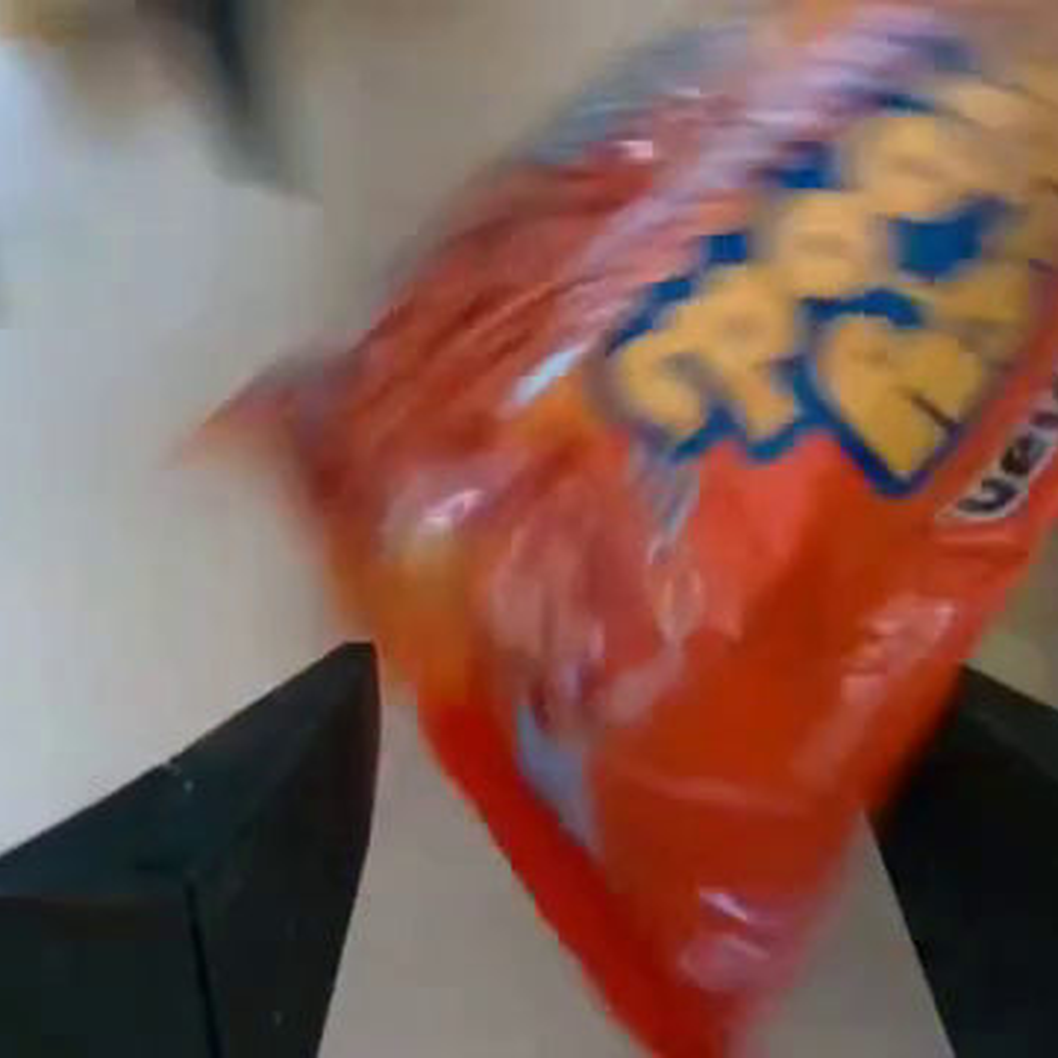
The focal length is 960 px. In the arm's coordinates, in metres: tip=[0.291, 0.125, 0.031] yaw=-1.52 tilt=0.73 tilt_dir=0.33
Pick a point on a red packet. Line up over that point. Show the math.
Red packet: pixel (747, 439)
Spot straight below the gripper: (600, 694)
Offset right in the image ≈ 0.018 m
Offset up in the image ≈ 0.020 m
Image right, in the arm's axes = (cos(yaw), sin(yaw)) = (cos(-1.52), sin(-1.52)) = (0.051, -0.999)
Image up, in the arm's axes = (-sin(yaw), cos(yaw)) = (0.999, 0.051)
Move = offset right · image right + offset up · image up = 0.018 · (0.051, -0.999) + 0.020 · (0.999, 0.051) = (0.021, -0.017) m
New position = tip + move = (0.291, 0.125) + (0.021, -0.017) = (0.312, 0.108) m
Length of the move = √(0.021² + (-0.017)²) = 0.027 m
Already lined up (within 0.02 m)? 0.027 ≥ 0.02, so no
